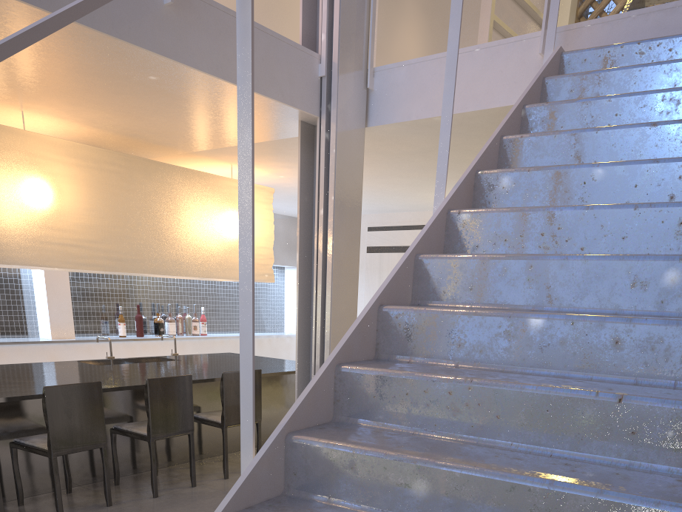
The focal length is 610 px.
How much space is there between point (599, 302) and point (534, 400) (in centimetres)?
28

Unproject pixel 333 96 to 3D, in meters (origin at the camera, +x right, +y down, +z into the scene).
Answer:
(-0.02, -0.45, 2.22)

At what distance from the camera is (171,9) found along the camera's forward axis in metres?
1.83

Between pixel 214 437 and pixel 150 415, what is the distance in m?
0.65

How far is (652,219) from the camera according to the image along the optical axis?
1.08 meters

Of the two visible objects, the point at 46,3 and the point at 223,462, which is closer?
the point at 46,3

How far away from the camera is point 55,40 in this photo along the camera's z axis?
1.73 metres

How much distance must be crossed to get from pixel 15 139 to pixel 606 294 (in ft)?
6.59

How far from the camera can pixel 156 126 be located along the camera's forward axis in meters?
2.48

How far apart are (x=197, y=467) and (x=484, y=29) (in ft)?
7.59

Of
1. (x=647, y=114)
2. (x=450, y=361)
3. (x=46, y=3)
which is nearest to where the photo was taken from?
(x=450, y=361)

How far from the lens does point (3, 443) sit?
6.32 ft

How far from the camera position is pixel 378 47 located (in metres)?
3.70

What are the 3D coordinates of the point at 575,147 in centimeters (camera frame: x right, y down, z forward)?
(47, -20, 140)

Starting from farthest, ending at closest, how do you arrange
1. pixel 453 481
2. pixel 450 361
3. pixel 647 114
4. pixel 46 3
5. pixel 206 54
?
pixel 206 54
pixel 46 3
pixel 647 114
pixel 450 361
pixel 453 481

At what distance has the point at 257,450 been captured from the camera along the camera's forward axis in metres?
2.40

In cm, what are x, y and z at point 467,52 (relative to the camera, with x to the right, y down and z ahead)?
(37, -54, 214)

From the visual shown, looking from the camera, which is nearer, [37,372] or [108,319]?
[37,372]

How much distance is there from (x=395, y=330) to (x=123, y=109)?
1573 millimetres

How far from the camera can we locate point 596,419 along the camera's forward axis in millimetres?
728

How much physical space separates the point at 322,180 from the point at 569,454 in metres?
1.60

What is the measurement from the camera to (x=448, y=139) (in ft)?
4.33

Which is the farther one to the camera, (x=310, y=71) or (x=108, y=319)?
(x=108, y=319)
